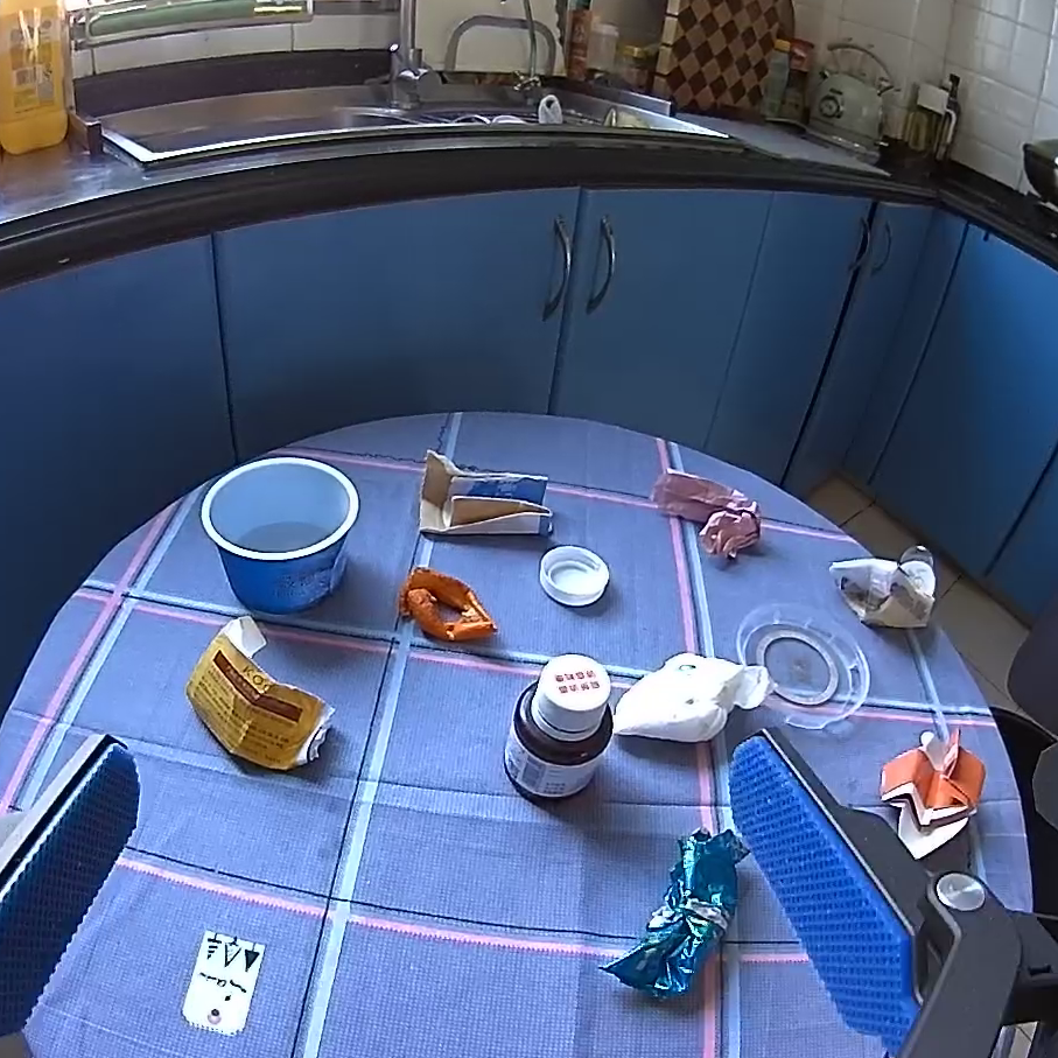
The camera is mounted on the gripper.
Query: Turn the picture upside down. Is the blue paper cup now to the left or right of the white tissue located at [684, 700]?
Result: right
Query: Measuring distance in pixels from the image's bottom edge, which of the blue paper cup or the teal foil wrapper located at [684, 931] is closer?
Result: the teal foil wrapper
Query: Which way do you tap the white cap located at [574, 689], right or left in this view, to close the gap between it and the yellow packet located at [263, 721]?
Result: left
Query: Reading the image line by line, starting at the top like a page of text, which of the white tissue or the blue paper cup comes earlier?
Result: the blue paper cup
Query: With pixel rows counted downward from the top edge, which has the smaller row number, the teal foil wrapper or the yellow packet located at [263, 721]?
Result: the yellow packet
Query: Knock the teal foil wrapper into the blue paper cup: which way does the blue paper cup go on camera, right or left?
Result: left
